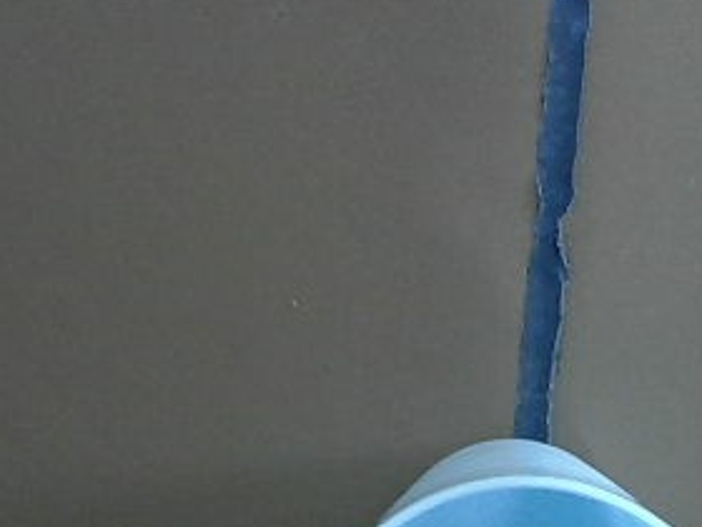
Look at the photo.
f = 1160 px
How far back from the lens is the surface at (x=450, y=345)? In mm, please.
approx. 277 mm
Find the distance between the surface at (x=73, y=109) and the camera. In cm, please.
approx. 28.4 cm
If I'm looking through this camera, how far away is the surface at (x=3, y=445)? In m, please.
approx. 0.290 m
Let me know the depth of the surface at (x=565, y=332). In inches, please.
approx. 10.8 in
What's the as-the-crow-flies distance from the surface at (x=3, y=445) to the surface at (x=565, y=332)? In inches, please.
approx. 5.4 in
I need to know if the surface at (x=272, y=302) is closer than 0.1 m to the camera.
nope
